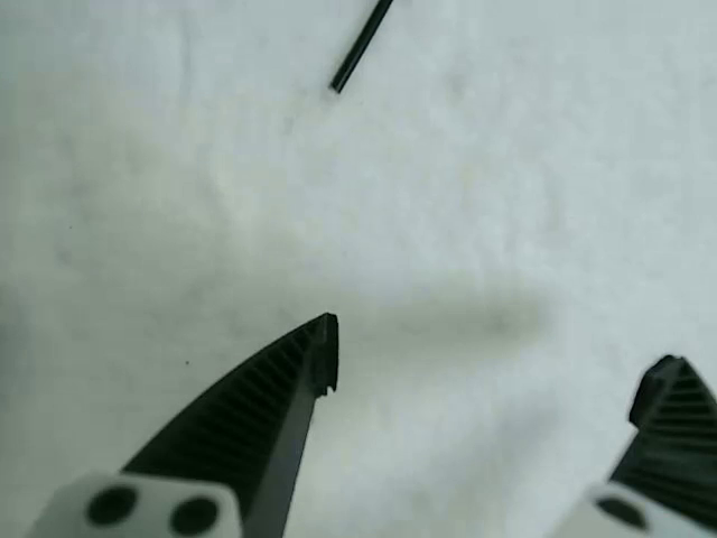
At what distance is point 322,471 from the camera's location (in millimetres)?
145

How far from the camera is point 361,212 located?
14.3 cm

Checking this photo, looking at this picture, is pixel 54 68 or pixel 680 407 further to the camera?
pixel 54 68

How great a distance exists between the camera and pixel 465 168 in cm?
14.2

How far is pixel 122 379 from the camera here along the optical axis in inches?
5.69

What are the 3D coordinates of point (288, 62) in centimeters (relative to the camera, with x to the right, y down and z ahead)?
(-1.8, -5.6, 14.2)

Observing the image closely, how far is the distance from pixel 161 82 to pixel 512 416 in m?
0.136

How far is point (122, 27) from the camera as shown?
143 millimetres

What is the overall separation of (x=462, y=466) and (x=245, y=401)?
77 millimetres

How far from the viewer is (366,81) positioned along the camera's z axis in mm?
142

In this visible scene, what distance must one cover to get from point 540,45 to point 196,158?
0.331ft

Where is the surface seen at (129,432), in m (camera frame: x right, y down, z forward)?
(-0.063, 0.048, 0.145)

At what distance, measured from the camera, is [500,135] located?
14.2 cm

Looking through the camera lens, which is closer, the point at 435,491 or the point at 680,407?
the point at 680,407

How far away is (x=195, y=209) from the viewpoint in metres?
0.143

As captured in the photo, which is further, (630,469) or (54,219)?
(54,219)

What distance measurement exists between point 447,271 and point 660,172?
0.065 metres

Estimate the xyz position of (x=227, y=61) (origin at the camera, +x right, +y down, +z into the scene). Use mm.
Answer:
(-35, -56, 143)

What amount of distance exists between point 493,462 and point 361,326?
5.3 centimetres

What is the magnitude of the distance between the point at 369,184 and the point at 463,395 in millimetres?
65

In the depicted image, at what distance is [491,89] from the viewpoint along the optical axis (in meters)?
0.142
